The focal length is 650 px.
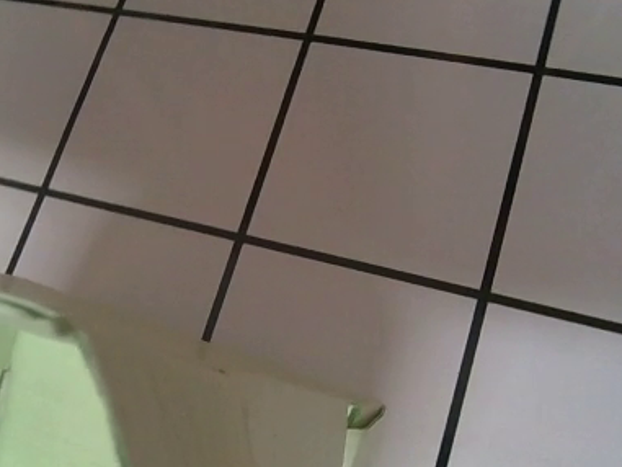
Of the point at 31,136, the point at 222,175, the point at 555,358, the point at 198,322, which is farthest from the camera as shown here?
the point at 31,136

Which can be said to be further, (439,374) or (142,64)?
(142,64)

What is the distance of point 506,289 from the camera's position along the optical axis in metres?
0.251

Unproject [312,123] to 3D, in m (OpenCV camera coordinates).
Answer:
(0.000, -0.047, 0.288)

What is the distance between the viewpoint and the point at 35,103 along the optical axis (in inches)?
12.29

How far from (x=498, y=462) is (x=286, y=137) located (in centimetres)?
15.6

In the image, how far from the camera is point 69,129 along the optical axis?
30.4cm

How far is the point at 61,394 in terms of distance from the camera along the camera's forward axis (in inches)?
9.47

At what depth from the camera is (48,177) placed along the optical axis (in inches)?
11.64

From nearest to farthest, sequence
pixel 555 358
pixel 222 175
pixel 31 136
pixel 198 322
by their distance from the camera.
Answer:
1. pixel 555 358
2. pixel 198 322
3. pixel 222 175
4. pixel 31 136

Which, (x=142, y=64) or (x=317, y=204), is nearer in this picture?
(x=317, y=204)

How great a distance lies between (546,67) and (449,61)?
0.039m

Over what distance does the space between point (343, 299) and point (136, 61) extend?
0.157 metres

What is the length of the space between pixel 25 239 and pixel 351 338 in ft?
0.510

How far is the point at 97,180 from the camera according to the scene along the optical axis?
292 mm

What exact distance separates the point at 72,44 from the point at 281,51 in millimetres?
108

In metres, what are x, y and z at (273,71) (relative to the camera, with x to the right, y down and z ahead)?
(-0.018, -0.073, 0.301)

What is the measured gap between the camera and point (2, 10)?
0.337 m

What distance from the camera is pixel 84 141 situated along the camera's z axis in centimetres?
30.0

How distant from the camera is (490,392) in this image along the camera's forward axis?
23.8 centimetres

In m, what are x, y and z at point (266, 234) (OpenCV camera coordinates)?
(-0.019, 0.001, 0.271)

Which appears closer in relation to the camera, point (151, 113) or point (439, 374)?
point (439, 374)

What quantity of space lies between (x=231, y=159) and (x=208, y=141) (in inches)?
0.58
